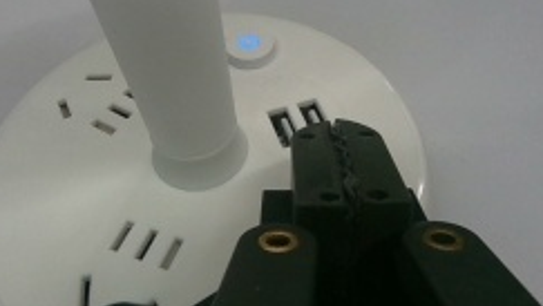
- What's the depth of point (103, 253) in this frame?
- ~11.2 cm.
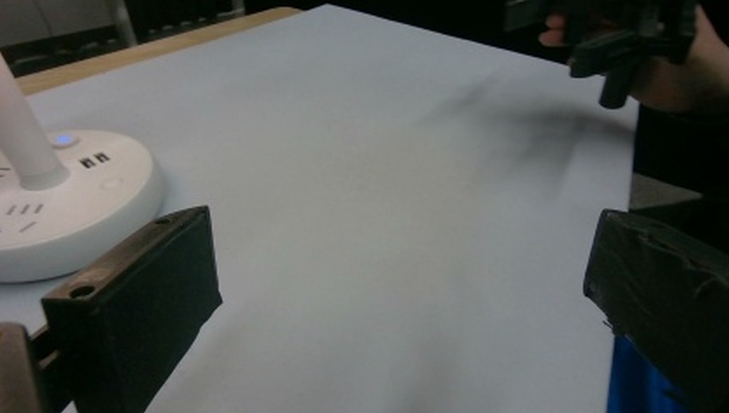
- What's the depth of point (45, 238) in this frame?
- ~19.1 cm.
